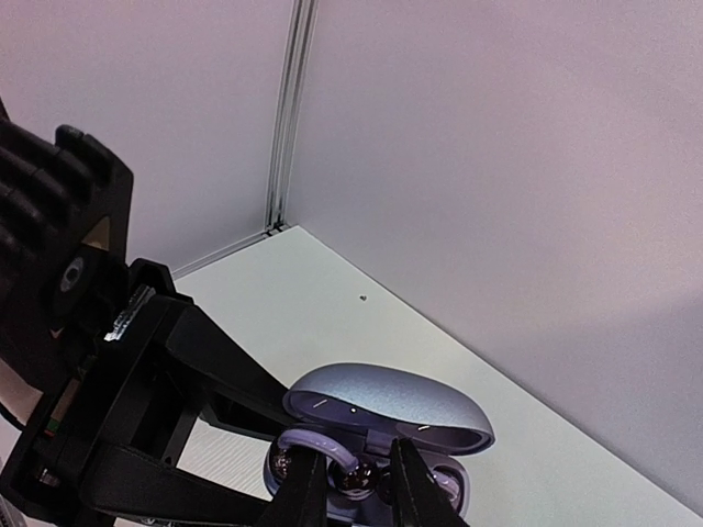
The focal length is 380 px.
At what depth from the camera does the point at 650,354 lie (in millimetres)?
411

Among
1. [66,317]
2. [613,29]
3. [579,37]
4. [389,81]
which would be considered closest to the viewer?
[66,317]

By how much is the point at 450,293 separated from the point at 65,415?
1.947 ft

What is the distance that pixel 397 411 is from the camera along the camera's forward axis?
0.295 ft

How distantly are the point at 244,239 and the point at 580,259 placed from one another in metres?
0.65

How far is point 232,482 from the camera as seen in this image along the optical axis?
0.38m

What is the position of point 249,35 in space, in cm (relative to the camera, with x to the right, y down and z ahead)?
(-17.1, -37.5, 52.6)

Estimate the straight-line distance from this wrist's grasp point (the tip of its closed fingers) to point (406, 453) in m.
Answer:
0.02

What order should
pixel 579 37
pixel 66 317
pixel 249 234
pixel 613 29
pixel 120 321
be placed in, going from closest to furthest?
pixel 66 317, pixel 120 321, pixel 613 29, pixel 579 37, pixel 249 234

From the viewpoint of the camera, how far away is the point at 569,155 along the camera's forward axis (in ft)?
1.34

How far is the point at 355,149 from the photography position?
0.63 m

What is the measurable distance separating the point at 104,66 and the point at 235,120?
0.875 ft

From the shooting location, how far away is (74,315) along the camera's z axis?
0.06 metres

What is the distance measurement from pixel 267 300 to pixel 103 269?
1.877 ft

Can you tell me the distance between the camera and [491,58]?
42.2cm

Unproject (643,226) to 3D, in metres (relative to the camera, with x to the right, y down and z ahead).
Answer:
(0.364, -0.045, 0.372)

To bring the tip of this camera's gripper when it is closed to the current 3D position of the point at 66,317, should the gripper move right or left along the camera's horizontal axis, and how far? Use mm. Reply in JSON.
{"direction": "left", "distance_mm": 56}

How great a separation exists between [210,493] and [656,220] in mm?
509

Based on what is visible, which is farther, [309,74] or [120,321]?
[309,74]

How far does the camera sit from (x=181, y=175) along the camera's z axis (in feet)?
1.92

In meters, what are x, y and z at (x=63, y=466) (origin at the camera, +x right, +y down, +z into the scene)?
(-0.079, 0.056, 0.070)

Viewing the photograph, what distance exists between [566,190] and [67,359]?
0.51m

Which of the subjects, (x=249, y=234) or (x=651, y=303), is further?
(x=249, y=234)

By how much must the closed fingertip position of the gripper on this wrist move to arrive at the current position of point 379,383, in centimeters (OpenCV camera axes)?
(0.6, -2.1, 0.2)

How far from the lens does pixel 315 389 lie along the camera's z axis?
9.4 cm

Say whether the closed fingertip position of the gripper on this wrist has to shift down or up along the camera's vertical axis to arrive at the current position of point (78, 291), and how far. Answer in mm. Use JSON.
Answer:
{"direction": "up", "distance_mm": 47}

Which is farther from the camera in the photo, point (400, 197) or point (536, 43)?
point (400, 197)
